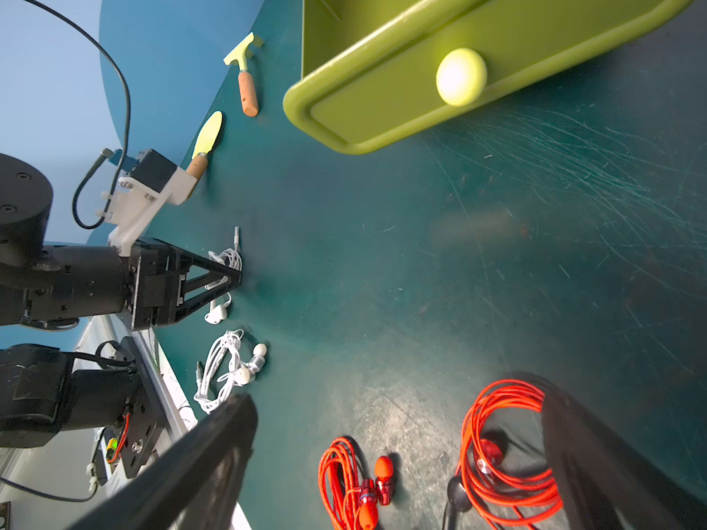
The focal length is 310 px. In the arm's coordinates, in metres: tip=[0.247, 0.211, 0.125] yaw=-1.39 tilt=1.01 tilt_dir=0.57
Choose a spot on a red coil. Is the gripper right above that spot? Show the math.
Red coil: pixel (470, 438)
Spot straight below the gripper: (485, 411)
Error right in the image: about -0.011 m
Error up in the image: about -0.013 m
Image right, in the arm's axes = (cos(yaw), sin(yaw)) = (cos(-1.39), sin(-1.39)) = (0.180, -0.984)
Image up, in the arm's axes = (-sin(yaw), cos(yaw)) = (0.984, 0.180)
Move = error right * image right + error up * image up = -0.011 * (0.180, -0.984) + (-0.013) * (0.984, 0.180) = (-0.015, 0.008) m
Target = tip + move = (0.247, 0.211) + (-0.015, 0.008) = (0.232, 0.219) m
Distance to move = sqrt((-0.015)^2 + 0.008^2) = 0.017 m
Lined up (within 0.02 m)? 0.017 < 0.02, so yes
